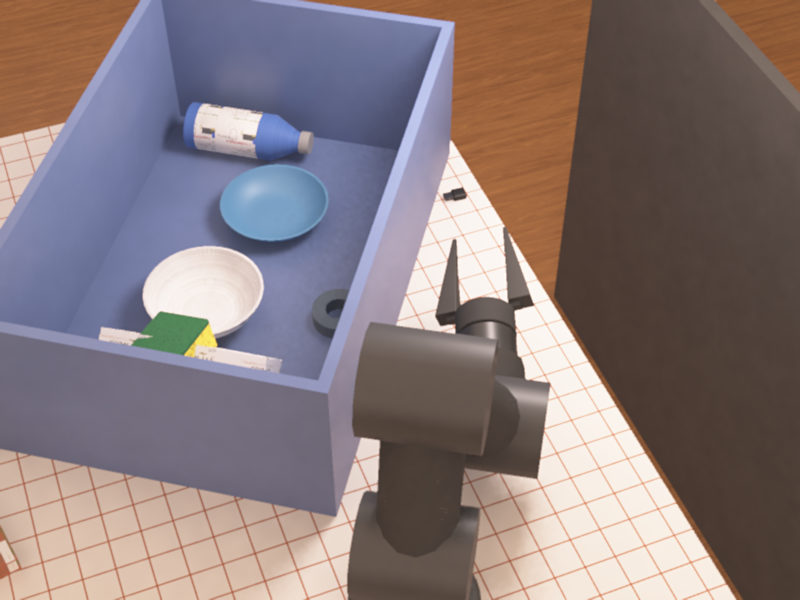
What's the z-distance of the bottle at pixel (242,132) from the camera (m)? ~1.75 meters
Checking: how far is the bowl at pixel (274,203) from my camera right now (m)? ~1.73 meters
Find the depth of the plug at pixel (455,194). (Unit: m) ~1.74 meters
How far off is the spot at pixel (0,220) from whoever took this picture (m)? ~1.72 meters
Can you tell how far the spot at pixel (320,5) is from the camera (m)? ~1.66 meters
